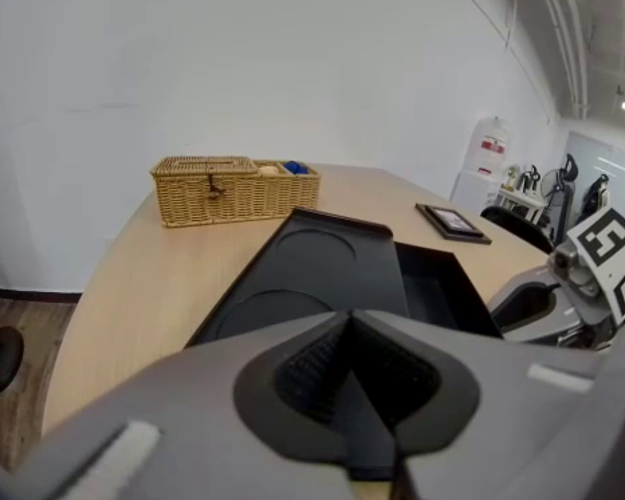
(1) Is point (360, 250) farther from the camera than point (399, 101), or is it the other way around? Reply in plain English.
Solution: When point (360, 250) and point (399, 101) are compared by camera distance, the farther is point (399, 101).
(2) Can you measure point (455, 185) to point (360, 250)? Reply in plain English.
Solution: The real-world distance between point (455, 185) and point (360, 250) is approximately 1590 mm.
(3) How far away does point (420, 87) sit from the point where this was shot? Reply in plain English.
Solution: In this image, the depth of point (420, 87) is roughly 769 mm.
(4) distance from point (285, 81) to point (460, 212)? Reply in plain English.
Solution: From point (285, 81) to point (460, 212) it is 829 mm.
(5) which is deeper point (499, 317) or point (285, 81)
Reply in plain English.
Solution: Of point (499, 317) and point (285, 81), the more remote from the camera is point (285, 81).
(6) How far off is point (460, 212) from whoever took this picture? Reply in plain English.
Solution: Seen from the camera, point (460, 212) lies at a depth of 563 mm.
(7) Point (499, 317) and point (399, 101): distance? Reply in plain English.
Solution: The 3D distance between point (499, 317) and point (399, 101) comes to 1073 mm.
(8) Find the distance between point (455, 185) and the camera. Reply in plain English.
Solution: The camera is separated from point (455, 185) by 1291 mm.
